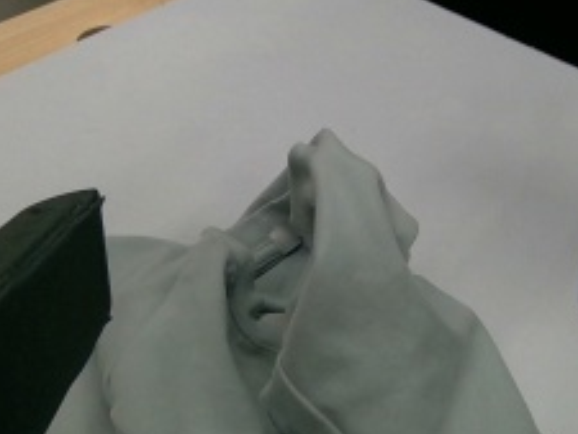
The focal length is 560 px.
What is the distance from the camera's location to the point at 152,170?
35.4 centimetres

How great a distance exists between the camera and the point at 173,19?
0.46 metres

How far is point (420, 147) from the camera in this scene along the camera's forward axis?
394 mm

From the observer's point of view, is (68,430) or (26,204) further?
(26,204)

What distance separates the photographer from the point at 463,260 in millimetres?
332

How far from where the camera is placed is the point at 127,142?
36.7 centimetres

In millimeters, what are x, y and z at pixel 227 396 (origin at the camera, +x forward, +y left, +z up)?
(212, 23, -67)

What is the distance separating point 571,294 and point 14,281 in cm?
32.5

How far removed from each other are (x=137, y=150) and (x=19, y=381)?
30.8 cm

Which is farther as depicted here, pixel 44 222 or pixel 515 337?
pixel 515 337

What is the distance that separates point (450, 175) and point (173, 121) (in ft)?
0.64

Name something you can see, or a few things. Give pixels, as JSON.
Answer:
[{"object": "cloth", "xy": [309, 347]}]

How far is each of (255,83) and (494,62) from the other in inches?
8.39

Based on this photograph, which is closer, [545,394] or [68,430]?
[68,430]

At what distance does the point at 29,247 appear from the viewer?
0.239ft

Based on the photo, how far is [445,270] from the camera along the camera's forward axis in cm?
32.6

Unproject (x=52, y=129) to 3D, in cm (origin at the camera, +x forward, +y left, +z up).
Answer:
(36.7, 15.8, 5.9)

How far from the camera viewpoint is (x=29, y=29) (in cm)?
46.2
